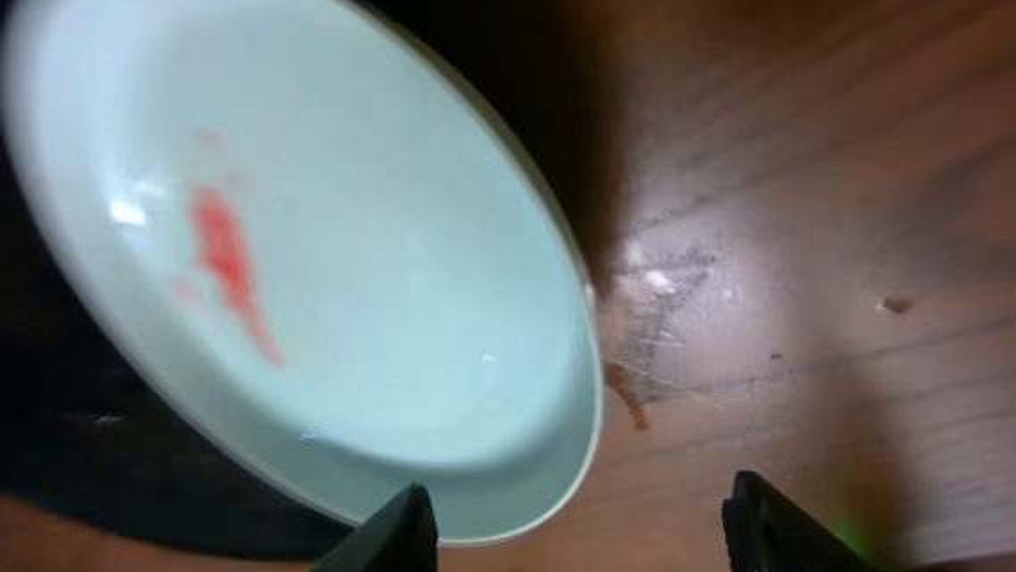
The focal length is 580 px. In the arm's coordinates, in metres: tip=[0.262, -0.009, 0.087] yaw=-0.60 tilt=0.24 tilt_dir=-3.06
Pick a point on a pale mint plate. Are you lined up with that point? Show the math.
Pale mint plate: pixel (295, 210)
Where the gripper would land: (628, 253)
Error right in the picture ≈ -0.104 m
Error up in the picture ≈ 0.008 m
Picture right, in the arm's axes = (cos(yaw), sin(yaw)) = (cos(-0.60), sin(-0.60)) = (0.825, -0.565)
Picture up, in the arm's axes = (-sin(yaw), cos(yaw)) = (0.565, 0.825)
Move = error right × picture right + error up × picture up = -0.104 × (0.825, -0.565) + 0.008 × (0.565, 0.825) = (-0.081, 0.065) m
New position = tip + move = (0.262, -0.009) + (-0.081, 0.065) = (0.181, 0.056) m
Distance to move = √((-0.081)² + 0.065²) = 0.104 m
Lined up (within 0.02 m)? 0.104 ≥ 0.02, so no
